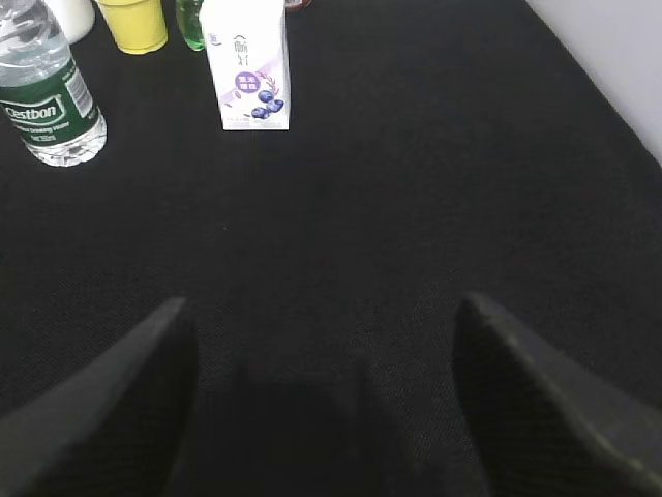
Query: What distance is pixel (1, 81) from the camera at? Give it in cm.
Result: 28.4 cm
